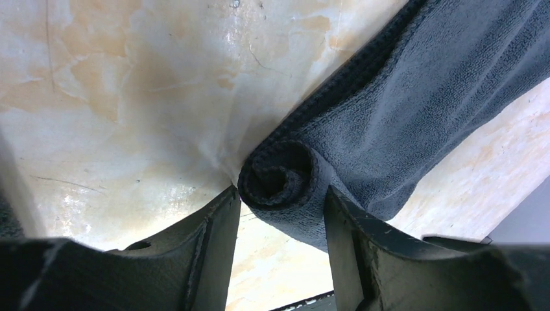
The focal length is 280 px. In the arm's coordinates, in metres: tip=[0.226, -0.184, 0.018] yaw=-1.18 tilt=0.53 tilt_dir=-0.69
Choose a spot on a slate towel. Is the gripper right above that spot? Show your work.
Slate towel: pixel (457, 56)
Going straight down, the gripper lands at: (279, 191)
Error right in the image ≈ 0.114 m
Error up in the image ≈ 0.056 m
Image right, in the arm's axes = (cos(yaw), sin(yaw)) = (cos(-1.18), sin(-1.18)) = (0.381, -0.925)
Image up, in the arm's axes = (-sin(yaw), cos(yaw)) = (0.925, 0.381)
Move = error right * image right + error up * image up = 0.114 * (0.381, -0.925) + 0.056 * (0.925, 0.381) = (0.095, -0.084) m
New position = tip + move = (0.226, -0.184) + (0.095, -0.084) = (0.321, -0.268) m
Distance to move = sqrt(0.095^2 + (-0.084)^2) = 0.127 m
Lined up (within 0.02 m)? 0.127 >= 0.02, so no
